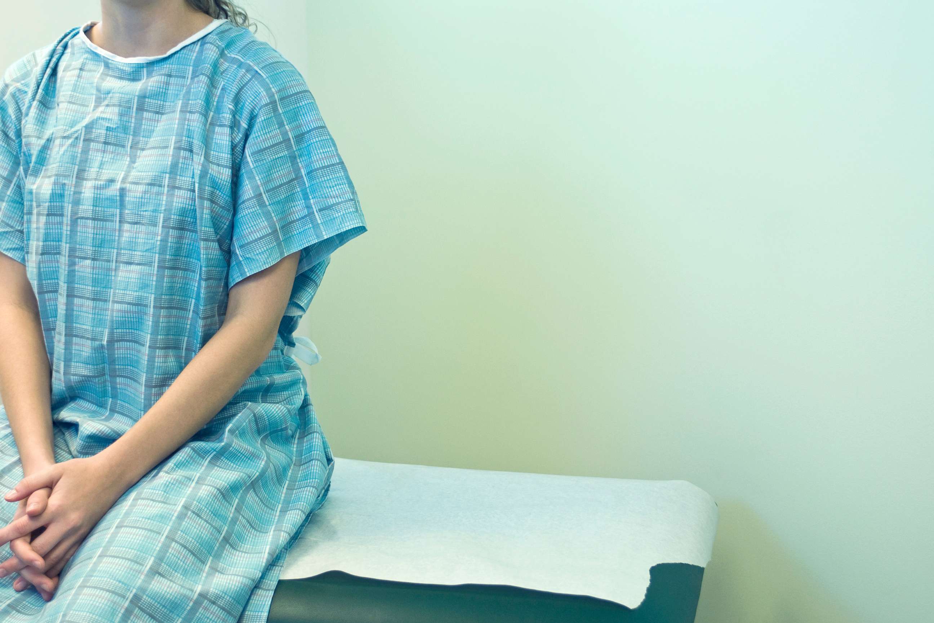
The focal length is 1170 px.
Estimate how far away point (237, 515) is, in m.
1.343
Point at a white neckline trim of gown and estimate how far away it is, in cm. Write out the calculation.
Pixel: (145, 58)
Edges: (89, 46), (225, 21)
Apparent span = √((225 - 89)² + (46 - 21)²) = 138 px
Real span ≈ 17.5 cm
Depth = focal length · real span / apparent span = 1170 · 17.5 / 138 = 148.4 cm
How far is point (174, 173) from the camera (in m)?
1.403
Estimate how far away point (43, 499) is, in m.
1.265
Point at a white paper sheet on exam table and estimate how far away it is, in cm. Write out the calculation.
Pixel: (504, 528)
Edges: (310, 524), (714, 535)
Apparent span = √((714 - 310)² + (535 - 524)²) = 404 px
Real span ≈ 52.2 cm
Depth = focal length · real span / apparent span = 1170 · 52.2 / 404 = 151.2 cm
